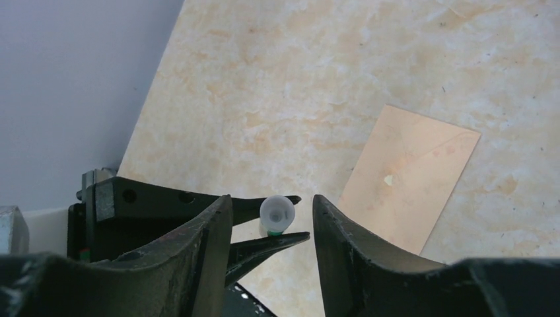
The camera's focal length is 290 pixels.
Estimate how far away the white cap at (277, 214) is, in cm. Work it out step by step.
Physical size: about 2.1 cm
Endpoints: (277, 195), (277, 232)
Apparent size = 232 - 195 = 37 px
Depth = focal length * physical size / apparent size = 290 * 2.1 / 37 = 16.5 cm
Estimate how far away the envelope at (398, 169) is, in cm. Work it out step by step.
Physical size: about 11.0 cm
Endpoints: (362, 152), (449, 195)
Apparent size = sqrt((449 - 362)^2 + (195 - 152)^2) = 97 px
Depth = focal length * physical size / apparent size = 290 * 11.0 / 97 = 32.9 cm
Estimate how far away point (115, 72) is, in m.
0.646
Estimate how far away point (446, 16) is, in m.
0.348
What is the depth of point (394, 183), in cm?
34.5
